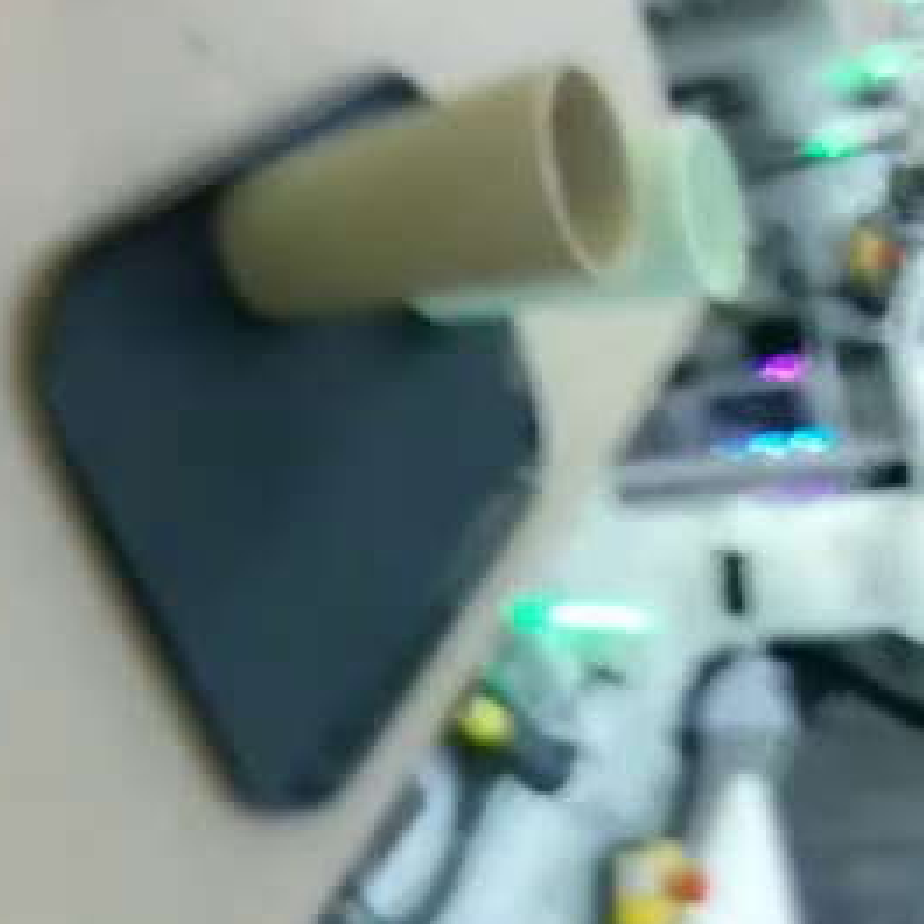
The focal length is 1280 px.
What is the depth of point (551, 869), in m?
1.095
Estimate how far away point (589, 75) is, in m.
0.464
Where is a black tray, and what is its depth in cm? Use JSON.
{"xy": [302, 491], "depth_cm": 57.0}
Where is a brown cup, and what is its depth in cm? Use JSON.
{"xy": [498, 183], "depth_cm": 44.0}
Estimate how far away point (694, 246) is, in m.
0.556
